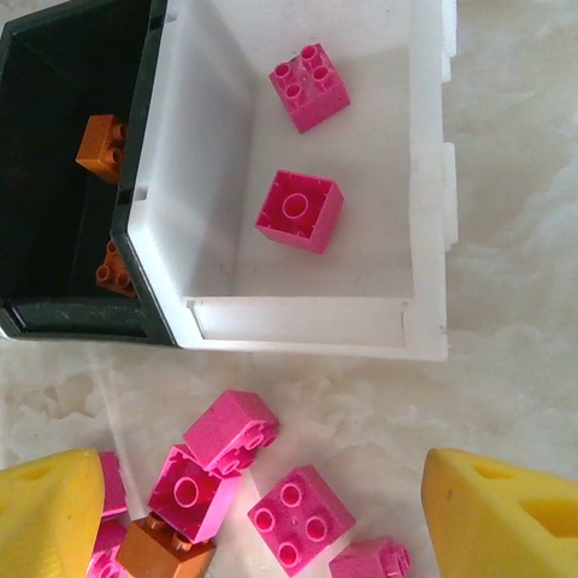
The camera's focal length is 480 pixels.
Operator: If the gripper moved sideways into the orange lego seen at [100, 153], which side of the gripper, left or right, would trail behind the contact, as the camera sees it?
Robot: right
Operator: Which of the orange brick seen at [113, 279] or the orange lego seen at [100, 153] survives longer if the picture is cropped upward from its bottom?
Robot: the orange lego
